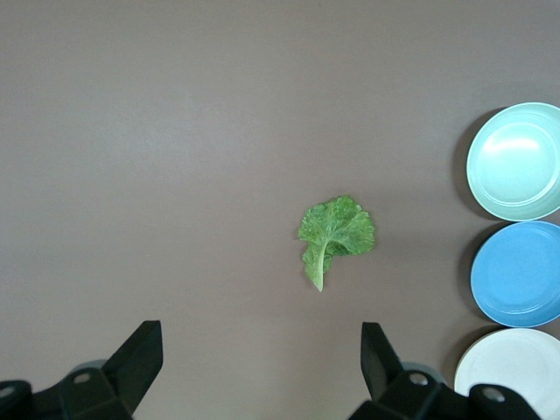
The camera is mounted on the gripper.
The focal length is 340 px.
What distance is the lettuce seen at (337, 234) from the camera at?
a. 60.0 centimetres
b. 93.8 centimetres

a

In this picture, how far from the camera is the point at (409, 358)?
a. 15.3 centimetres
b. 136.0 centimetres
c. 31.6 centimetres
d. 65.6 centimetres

d

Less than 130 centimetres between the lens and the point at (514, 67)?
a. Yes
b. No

a

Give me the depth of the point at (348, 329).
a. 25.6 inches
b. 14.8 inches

a

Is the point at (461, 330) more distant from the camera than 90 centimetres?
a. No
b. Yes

a

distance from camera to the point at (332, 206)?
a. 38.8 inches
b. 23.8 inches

b

